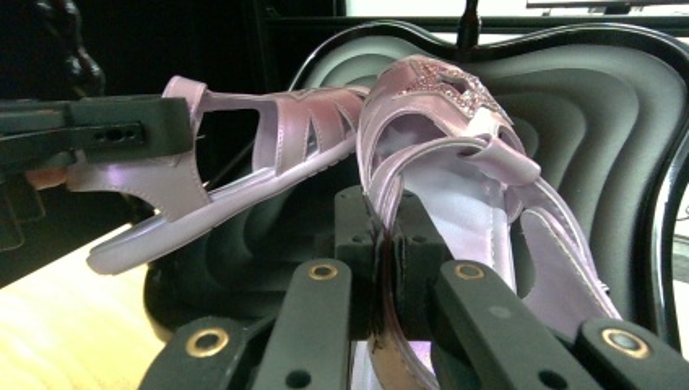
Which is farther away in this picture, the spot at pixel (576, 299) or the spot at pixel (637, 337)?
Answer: spot at pixel (576, 299)
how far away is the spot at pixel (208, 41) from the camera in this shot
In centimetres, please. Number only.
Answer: 86.0
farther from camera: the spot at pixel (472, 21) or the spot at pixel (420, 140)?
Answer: spot at pixel (472, 21)
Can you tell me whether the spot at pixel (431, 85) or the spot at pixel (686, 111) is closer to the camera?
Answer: spot at pixel (431, 85)
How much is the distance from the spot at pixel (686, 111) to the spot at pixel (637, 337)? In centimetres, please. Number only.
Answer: 20.4
